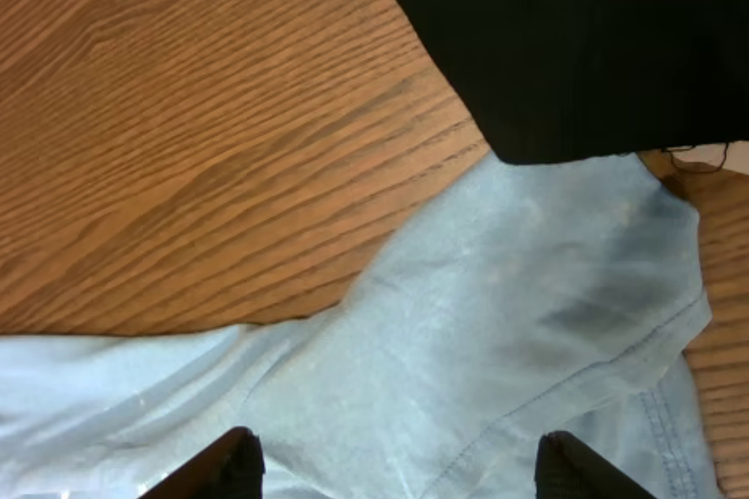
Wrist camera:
Q1. What forward distance along the gripper's pointing direction separates the fingertips from the black garment at (602, 65)? Reply in plain English.
A1. Around 3.8 centimeters forward.

Q2. How far does the black garment at (602, 65) sit to either side of the jaws? Reply in plain English.
A2. 4.0 centimeters to the right, approximately.

